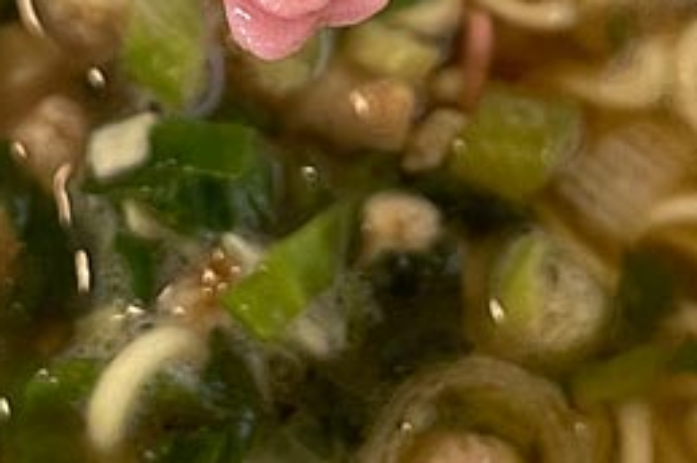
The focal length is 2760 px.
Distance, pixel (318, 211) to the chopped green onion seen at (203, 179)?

About 9 millimetres

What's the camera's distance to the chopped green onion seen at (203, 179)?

About 193 millimetres

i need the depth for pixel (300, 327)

About 192 millimetres

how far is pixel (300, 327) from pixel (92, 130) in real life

About 21 millimetres

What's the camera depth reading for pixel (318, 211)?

About 195 millimetres

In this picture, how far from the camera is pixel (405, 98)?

About 199 millimetres

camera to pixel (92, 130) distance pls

About 199 millimetres

